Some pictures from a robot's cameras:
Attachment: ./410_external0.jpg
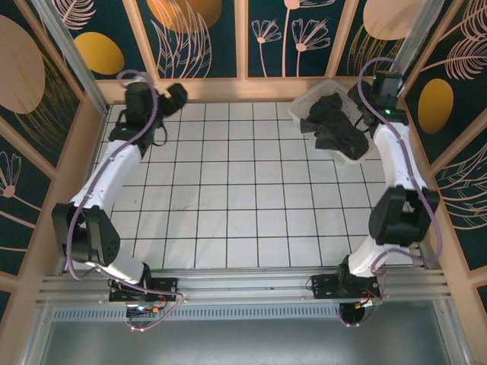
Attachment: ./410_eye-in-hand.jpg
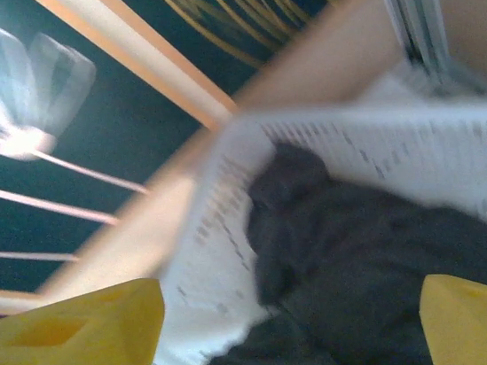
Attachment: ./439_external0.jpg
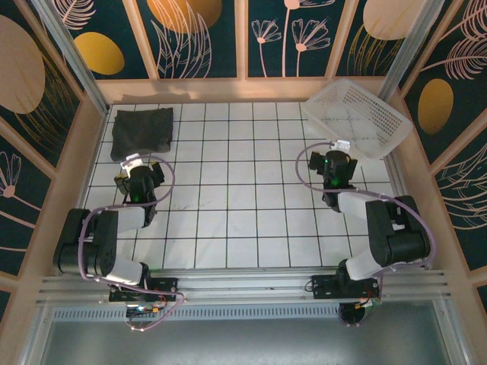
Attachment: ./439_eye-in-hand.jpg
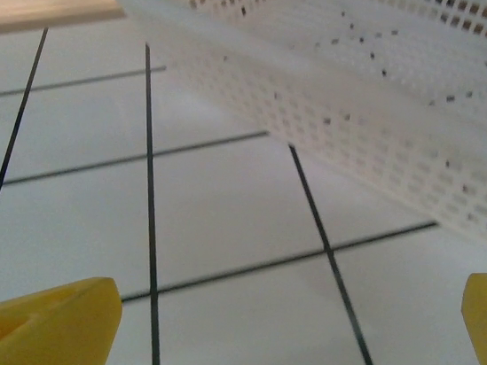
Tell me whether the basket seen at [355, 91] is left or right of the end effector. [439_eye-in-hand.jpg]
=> Right.
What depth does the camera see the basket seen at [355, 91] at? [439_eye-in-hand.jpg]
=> About 13 cm.
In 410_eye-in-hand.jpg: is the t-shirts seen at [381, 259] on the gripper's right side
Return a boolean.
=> True
